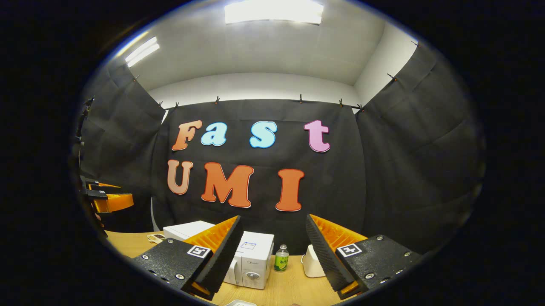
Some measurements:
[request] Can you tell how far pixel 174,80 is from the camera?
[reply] about 1742 mm
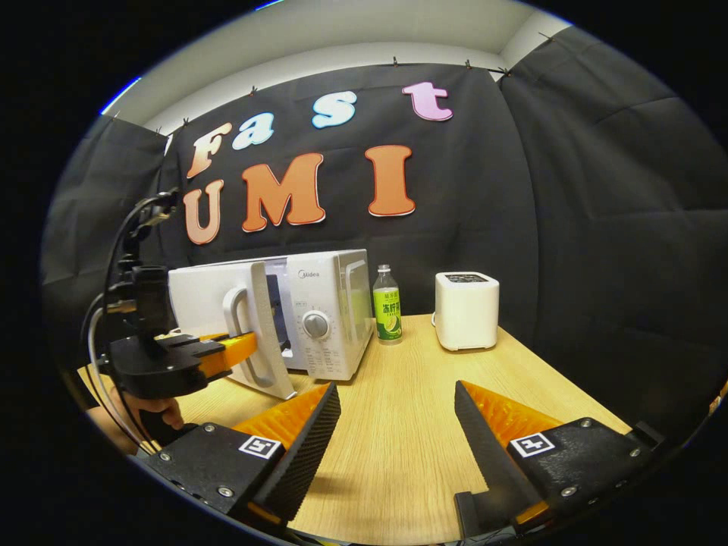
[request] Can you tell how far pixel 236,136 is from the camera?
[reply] about 787 mm
